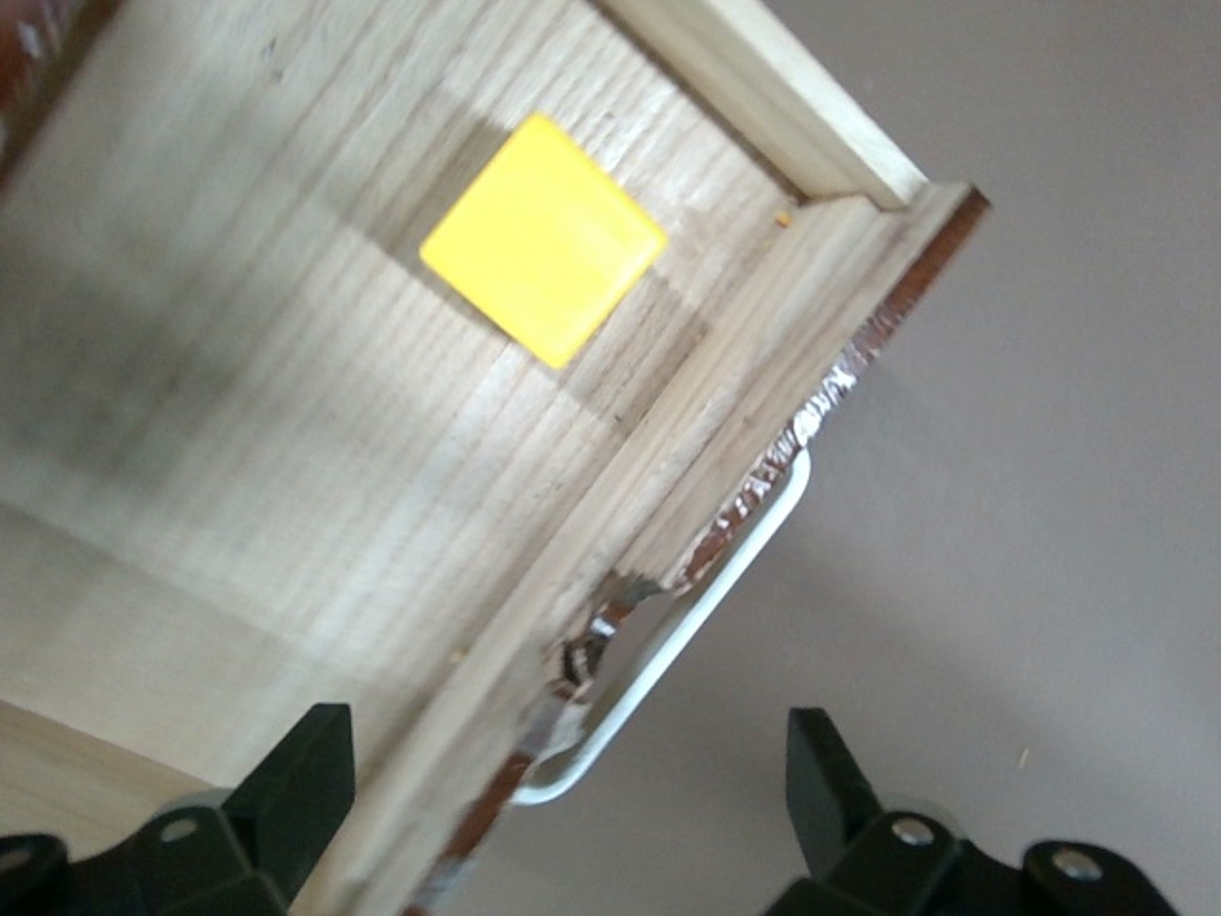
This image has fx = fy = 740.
In reality, the yellow block is 5.5cm wide.
The yellow block is at a depth of 22.4cm.
